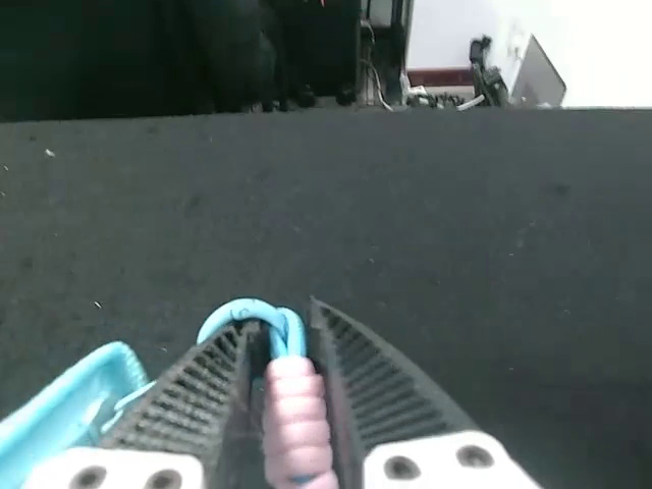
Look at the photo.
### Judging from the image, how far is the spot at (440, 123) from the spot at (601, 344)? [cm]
21.0 cm

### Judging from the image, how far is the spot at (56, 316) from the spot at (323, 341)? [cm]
23.7 cm

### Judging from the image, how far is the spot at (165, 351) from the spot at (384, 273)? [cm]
13.9 cm

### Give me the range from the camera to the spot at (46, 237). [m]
0.323 m

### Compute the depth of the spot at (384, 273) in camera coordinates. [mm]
293 mm

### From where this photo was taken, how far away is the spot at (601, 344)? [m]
0.257 m

